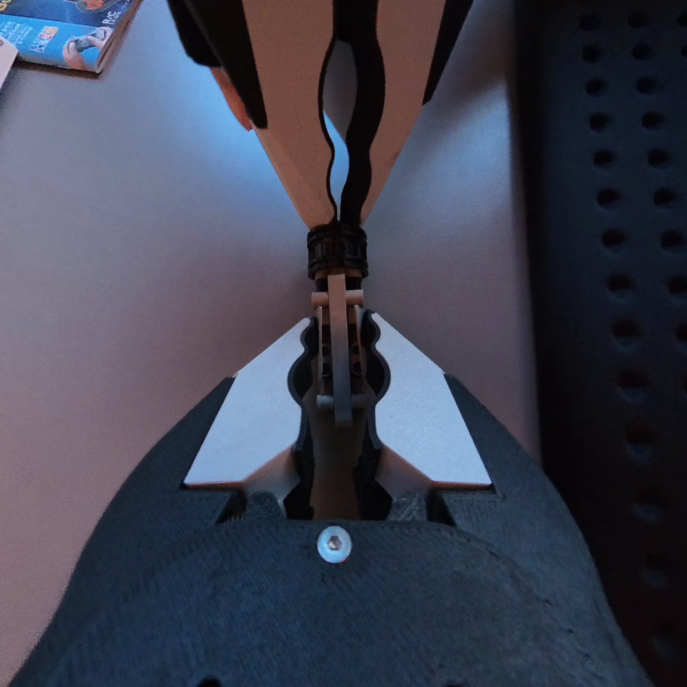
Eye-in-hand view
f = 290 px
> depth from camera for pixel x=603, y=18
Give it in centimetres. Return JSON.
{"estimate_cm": 15.5}
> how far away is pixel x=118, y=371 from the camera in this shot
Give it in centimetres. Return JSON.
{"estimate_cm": 16.1}
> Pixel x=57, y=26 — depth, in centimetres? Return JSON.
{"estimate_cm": 21.6}
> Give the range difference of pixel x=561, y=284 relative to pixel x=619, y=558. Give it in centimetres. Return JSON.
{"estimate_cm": 2.7}
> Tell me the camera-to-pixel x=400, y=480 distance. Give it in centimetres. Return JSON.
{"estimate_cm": 6.8}
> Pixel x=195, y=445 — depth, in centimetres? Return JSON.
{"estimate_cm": 7.2}
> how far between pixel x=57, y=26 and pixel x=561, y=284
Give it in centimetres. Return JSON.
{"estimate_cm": 38.7}
